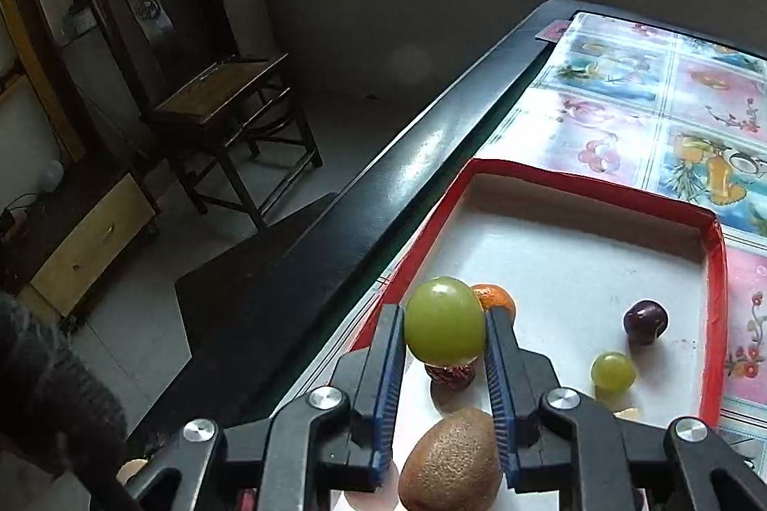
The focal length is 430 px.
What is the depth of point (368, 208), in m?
0.341
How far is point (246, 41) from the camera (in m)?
1.576
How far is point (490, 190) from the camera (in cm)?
33.4
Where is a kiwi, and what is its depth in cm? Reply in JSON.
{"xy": [450, 478], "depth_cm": 16.0}
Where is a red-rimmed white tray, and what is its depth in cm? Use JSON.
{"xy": [573, 247], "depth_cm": 29.6}
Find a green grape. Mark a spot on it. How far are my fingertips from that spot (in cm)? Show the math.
Where the fingertips would meet: pixel (443, 318), depth ~ 13.1 cm
Green grape: pixel (442, 319), depth ~ 10.9 cm
Ahead = object depth - fingertip depth = 10.9 - 13.1 = -2.2 cm
Right of the fingertips ~ 0.0 cm
Down from the fingertips ~ -0.6 cm
Distance = sqrt(ahead**2 + right**2 + down**2) = sqrt((-2.2)**2 + 0.0**2 + (-0.6)**2) = 2.3 cm
